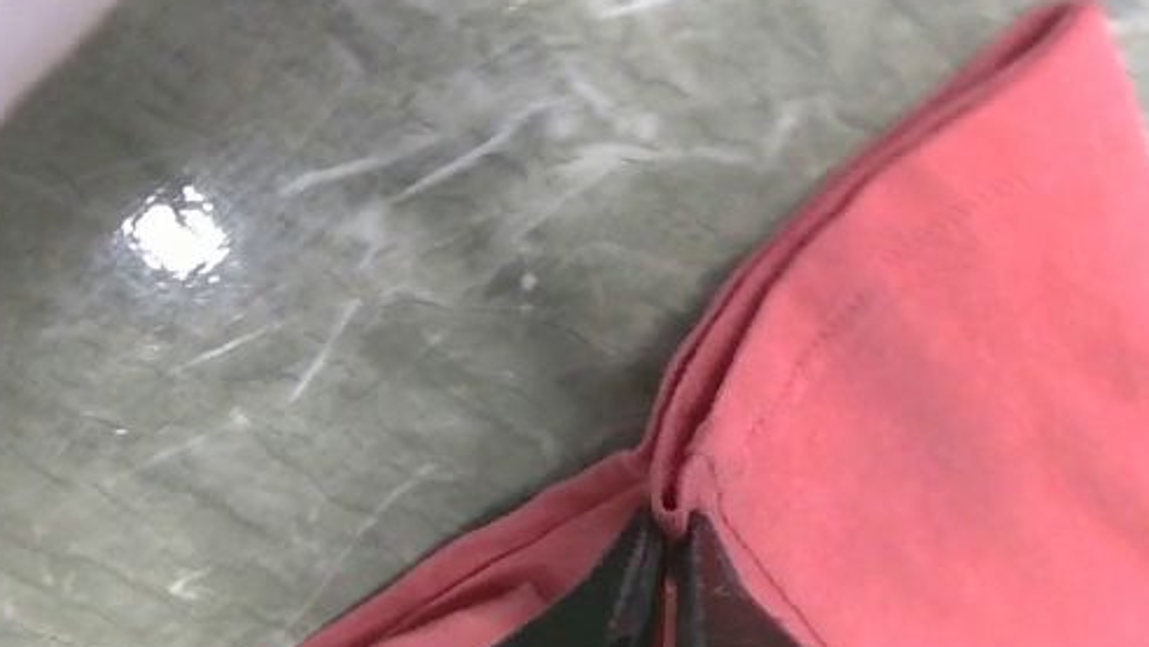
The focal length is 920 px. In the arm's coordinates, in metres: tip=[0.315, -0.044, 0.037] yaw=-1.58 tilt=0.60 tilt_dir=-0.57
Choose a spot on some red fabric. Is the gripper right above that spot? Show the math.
Red fabric: pixel (956, 428)
Spot straight below the gripper: (640, 479)
Offset right in the image ≈ 0.067 m
Offset up in the image ≈ 0.002 m
Image right, in the arm's axes = (cos(yaw), sin(yaw)) = (cos(-1.58), sin(-1.58)) = (-0.009, -1.000)
Image up, in the arm's axes = (-sin(yaw), cos(yaw)) = (1.000, -0.009)
Move = offset right · image right + offset up · image up = 0.067 · (-0.009, -1.000) + 0.002 · (1.000, -0.009) = (0.001, -0.067) m
Goal = tip + move = (0.315, -0.044) + (0.001, -0.067) = (0.316, -0.111) m
Distance to move = √(0.001² + (-0.067)²) = 0.067 m
Lined up (within 0.02 m)? 0.067 ≥ 0.02, so no
